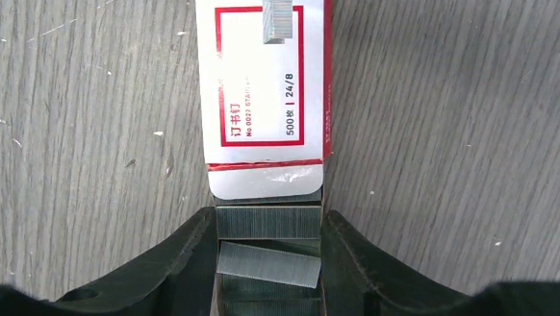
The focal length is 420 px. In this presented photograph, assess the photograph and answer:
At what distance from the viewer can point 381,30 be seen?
138 millimetres

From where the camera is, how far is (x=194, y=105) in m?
0.142

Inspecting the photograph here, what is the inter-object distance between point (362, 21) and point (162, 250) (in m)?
0.095

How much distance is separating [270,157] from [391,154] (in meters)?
0.044

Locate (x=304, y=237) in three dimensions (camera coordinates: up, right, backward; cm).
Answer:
(-2.8, 0.8, -14.3)

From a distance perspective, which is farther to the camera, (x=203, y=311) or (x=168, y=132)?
(x=168, y=132)

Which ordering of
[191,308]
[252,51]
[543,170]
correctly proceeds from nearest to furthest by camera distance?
[191,308]
[252,51]
[543,170]

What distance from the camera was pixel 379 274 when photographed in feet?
0.278

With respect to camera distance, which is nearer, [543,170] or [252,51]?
[252,51]

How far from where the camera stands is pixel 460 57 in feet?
0.462

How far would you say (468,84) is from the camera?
0.143m

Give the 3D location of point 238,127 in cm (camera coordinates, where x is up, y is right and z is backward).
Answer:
(1.0, -1.3, -13.2)

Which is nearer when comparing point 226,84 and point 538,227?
point 226,84

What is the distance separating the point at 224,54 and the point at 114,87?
0.138ft

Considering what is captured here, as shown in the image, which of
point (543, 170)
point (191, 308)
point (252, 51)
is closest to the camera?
point (191, 308)

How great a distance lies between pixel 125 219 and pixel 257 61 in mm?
75

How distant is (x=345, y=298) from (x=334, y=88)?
7.7 centimetres

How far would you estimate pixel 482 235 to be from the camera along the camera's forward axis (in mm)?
155

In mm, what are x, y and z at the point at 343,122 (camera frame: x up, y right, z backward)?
(12, 22, -145)

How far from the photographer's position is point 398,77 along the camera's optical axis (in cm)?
14.2

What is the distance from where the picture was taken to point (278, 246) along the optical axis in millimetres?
145

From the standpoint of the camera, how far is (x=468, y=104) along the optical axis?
0.144m

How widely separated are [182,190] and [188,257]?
5.5cm
